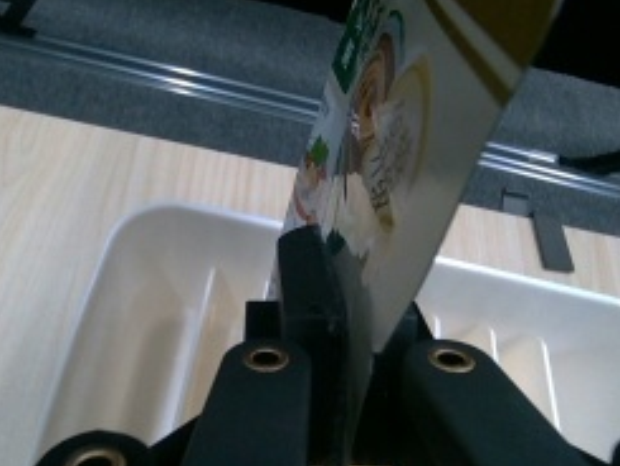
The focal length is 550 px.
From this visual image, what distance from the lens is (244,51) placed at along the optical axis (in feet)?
4.75

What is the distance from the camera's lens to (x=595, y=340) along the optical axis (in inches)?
10.27

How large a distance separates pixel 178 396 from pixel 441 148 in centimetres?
22.5

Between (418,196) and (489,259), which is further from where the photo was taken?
(489,259)

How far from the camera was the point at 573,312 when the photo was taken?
0.25 metres

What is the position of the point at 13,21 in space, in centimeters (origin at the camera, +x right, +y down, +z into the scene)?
(-73.3, -52.3, 131.1)

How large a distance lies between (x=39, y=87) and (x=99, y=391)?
1.20 meters

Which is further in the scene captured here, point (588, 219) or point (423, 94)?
point (588, 219)

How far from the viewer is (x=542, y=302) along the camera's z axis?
0.25 metres

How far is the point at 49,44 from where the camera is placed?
1.30 m

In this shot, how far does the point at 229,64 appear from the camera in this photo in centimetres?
141.1

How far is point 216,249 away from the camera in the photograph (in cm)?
24.4

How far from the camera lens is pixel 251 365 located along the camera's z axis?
0.07 m

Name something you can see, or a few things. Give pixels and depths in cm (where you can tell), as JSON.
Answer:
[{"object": "white tray", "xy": [158, 300], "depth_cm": 25.9}, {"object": "packet", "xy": [398, 122]}]

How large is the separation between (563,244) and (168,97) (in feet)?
3.62

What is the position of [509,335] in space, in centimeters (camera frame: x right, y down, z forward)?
(9.6, 5.0, 27.2)

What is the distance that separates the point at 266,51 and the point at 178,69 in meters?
0.25

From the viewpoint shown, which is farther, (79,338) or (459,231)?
(459,231)
